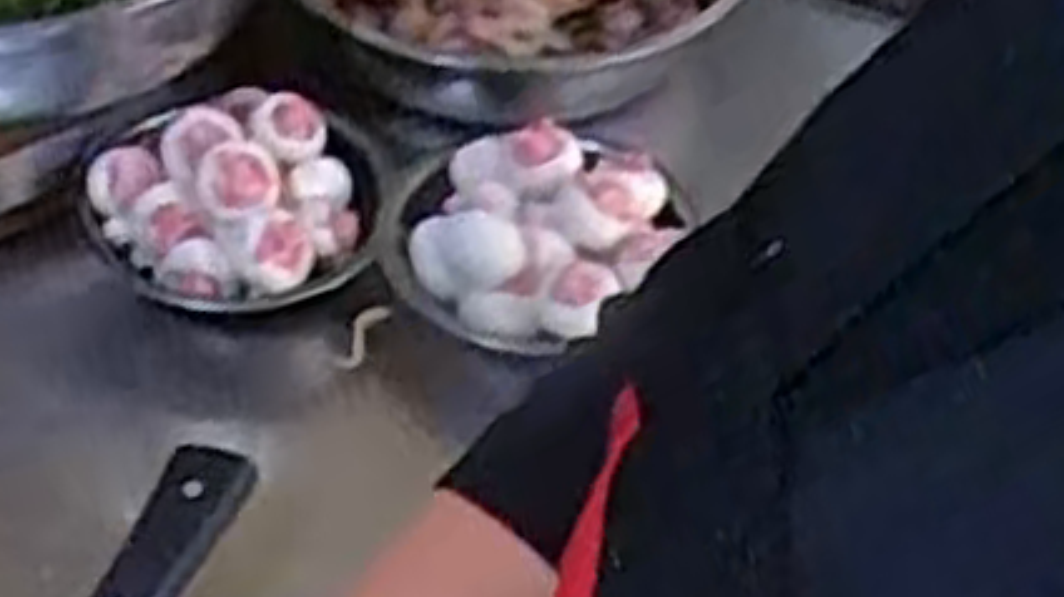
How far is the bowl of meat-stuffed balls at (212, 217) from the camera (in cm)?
83.2
